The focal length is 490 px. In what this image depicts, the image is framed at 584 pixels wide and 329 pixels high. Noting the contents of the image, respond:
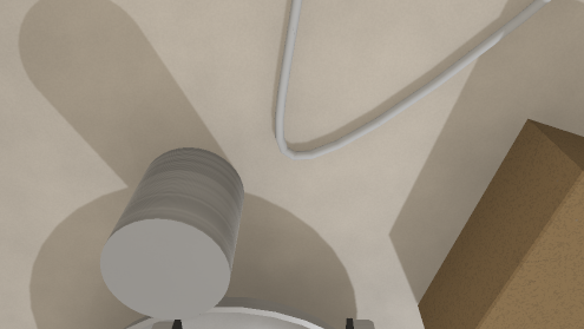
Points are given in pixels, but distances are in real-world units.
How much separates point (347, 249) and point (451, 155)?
0.065 meters

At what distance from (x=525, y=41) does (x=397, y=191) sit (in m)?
0.079

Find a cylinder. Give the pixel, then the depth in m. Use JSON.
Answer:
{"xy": [176, 236], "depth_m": 0.163}

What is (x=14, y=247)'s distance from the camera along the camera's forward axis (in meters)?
0.231

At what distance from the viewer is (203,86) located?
0.192 m

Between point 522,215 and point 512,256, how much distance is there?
1.6 cm

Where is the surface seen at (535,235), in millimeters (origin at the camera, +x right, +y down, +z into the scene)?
(86, 25, 174)

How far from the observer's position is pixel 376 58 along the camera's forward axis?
0.611ft

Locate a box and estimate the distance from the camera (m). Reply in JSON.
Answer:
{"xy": [559, 258], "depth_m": 0.176}

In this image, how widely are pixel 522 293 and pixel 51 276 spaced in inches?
8.29

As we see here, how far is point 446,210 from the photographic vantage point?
8.64 inches

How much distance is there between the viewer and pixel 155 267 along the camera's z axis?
0.170 metres

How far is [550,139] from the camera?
18.0cm

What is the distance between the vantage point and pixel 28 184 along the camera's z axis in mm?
215

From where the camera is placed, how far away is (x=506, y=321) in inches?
7.51

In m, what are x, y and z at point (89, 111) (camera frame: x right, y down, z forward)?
(-0.082, -0.022, 0.198)
